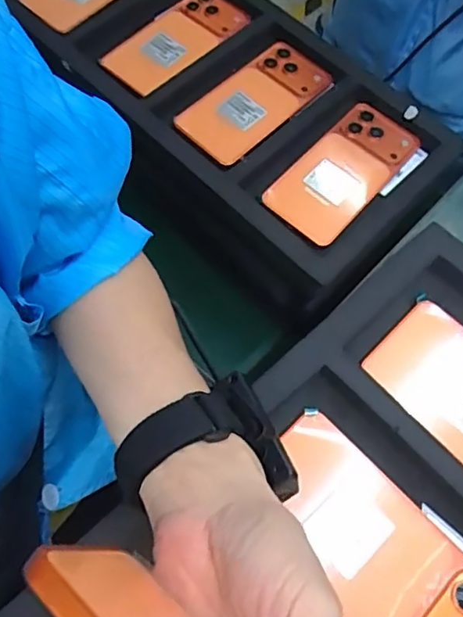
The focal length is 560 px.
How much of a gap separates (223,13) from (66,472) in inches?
19.20

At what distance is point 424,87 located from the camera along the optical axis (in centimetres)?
73.1

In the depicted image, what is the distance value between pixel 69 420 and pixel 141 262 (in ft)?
0.612

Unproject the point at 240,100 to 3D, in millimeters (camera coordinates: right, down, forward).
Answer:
(8, -206, 549)

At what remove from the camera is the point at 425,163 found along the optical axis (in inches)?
21.37

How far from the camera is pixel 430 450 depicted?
0.347 metres

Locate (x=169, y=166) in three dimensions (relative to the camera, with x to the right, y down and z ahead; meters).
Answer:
(-0.060, -0.136, 0.526)

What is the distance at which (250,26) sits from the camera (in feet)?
1.909

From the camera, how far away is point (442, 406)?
1.194ft

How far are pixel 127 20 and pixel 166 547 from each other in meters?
0.542

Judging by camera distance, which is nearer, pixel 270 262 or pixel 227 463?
pixel 227 463

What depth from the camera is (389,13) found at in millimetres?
726

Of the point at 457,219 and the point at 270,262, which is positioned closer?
the point at 457,219

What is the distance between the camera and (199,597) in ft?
0.746

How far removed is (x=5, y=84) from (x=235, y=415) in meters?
0.184

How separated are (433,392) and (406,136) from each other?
0.293 metres

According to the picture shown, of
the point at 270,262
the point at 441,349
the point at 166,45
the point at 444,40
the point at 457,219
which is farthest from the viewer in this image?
the point at 444,40

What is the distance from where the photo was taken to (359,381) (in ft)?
1.187

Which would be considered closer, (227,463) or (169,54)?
(227,463)

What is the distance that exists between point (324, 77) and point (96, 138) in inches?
14.51

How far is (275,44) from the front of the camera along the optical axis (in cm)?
58.1

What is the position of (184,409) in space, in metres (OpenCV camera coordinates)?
(-0.023, 0.048, 0.271)

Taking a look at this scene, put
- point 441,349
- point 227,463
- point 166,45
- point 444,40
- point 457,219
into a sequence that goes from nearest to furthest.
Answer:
point 227,463 < point 441,349 < point 457,219 < point 166,45 < point 444,40
